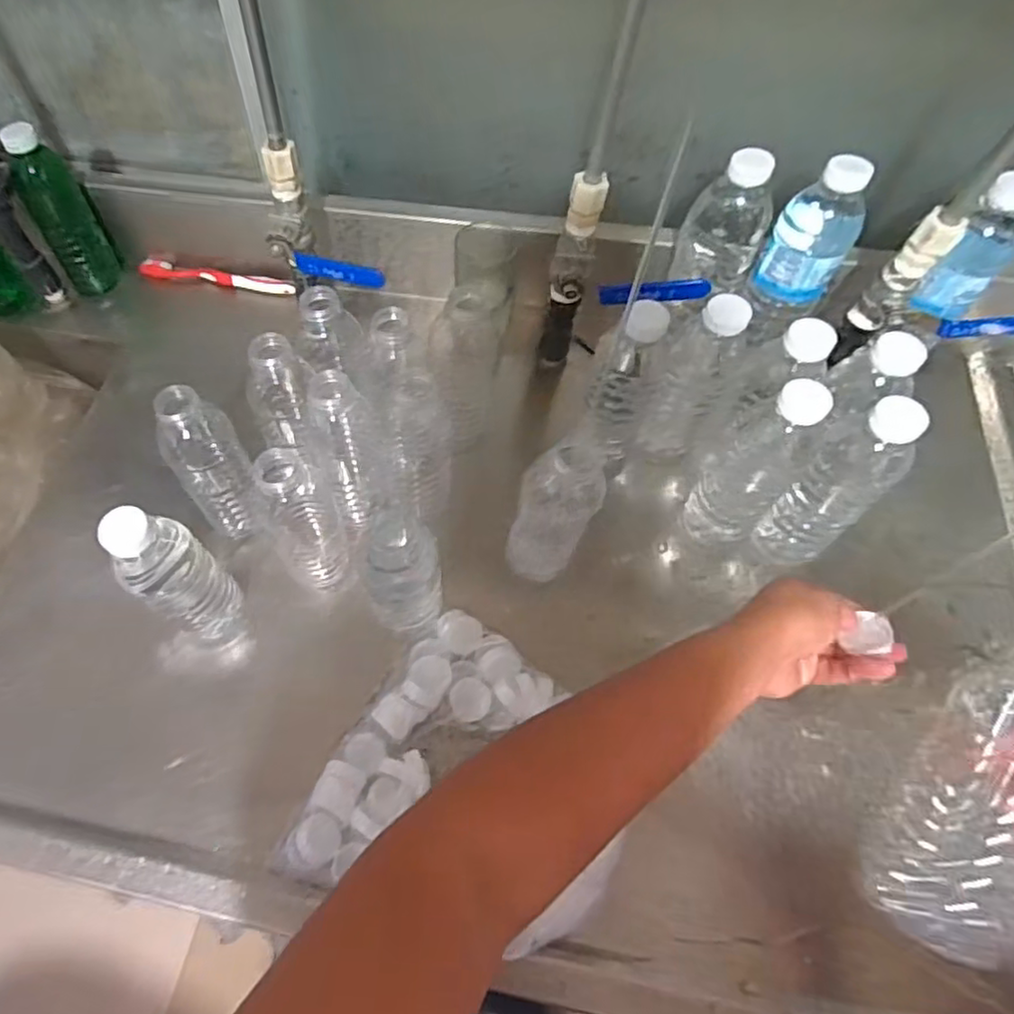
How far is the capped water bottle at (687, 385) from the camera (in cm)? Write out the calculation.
Opposite edges: (732, 293), (661, 459)
Physical span ≈ 14.8 cm
Span in the image = √((732 − 661)² + (459 − 293)²) = 181 px
Focal length ≈ 660 px
Distance = focal length × physical span / span in the image = 660 × 14.8 / 181 = 54.0 cm
